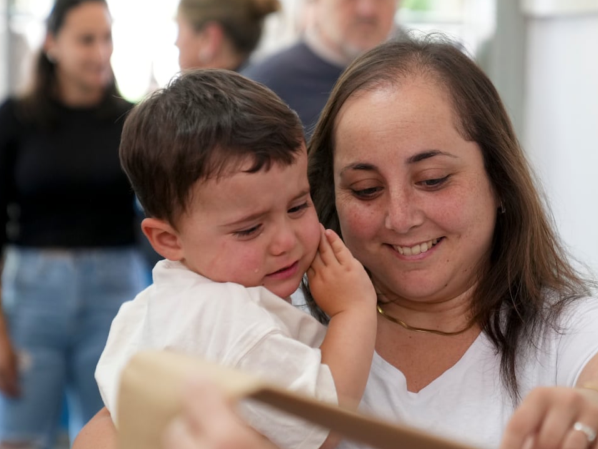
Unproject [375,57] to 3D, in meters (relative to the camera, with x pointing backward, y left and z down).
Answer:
(-1.47, -0.11, -0.25)

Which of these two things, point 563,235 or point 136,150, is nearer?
point 136,150

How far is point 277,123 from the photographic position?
1244 mm

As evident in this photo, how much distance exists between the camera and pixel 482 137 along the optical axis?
1399 mm

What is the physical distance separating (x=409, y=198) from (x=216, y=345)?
0.37 meters

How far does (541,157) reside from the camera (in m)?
3.06

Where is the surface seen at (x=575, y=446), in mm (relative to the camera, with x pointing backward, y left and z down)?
(-815, -234, 188)

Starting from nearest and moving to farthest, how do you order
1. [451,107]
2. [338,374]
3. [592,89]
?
[338,374], [451,107], [592,89]

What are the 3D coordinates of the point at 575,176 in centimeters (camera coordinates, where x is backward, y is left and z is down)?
(-281, -80, -14)

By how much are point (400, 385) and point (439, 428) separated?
9cm

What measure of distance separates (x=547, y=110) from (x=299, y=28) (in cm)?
110

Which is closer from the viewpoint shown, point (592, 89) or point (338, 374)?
point (338, 374)

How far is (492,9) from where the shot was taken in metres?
3.17

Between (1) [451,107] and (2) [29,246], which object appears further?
(2) [29,246]

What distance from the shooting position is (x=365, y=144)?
4.46 feet

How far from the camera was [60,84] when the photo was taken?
3009mm

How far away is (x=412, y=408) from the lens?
4.29 ft

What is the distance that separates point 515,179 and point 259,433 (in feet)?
1.89

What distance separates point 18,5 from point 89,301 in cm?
257

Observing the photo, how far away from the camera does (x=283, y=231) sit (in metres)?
1.25

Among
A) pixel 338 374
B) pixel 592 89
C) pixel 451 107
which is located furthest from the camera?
pixel 592 89

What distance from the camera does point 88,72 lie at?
2992mm

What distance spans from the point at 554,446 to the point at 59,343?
7.82 ft
